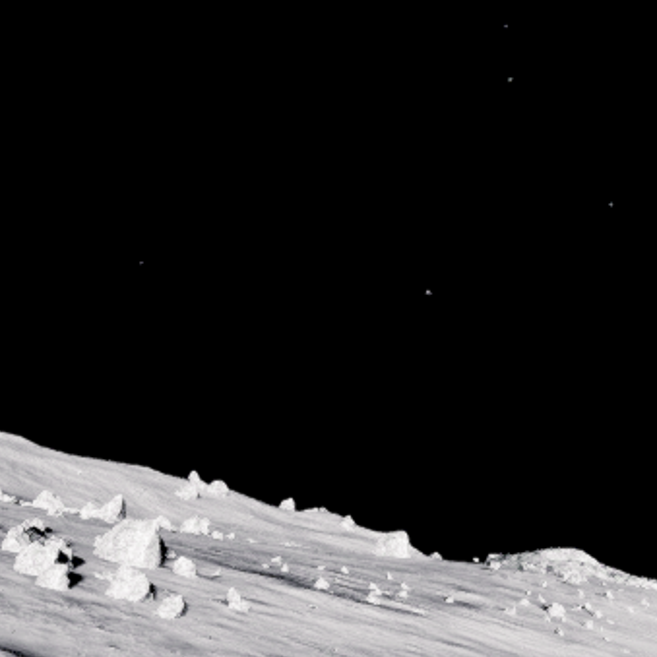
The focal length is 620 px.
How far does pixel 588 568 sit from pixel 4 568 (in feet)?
132

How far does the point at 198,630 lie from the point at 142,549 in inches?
198

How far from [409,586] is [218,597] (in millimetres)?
11645

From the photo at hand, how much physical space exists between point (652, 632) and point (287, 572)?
16723 mm

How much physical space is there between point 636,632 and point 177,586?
2039 cm

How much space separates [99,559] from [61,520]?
26.3 feet

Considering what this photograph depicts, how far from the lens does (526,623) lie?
66.0ft

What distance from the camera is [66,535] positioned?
16.5m

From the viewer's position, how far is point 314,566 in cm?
2176

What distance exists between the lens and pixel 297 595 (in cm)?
1505

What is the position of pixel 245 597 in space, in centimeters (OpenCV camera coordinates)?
(-191, 622, 1322)

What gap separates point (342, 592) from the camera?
1733cm

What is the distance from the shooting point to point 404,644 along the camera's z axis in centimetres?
1253

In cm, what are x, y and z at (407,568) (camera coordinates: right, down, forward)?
(367, 1123, 2704)

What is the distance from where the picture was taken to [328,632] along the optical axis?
11.8 m

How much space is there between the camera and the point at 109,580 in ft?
38.3

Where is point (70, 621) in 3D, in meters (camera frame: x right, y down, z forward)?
(-3.82, 4.35, 8.42)

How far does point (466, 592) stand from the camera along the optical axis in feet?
76.9
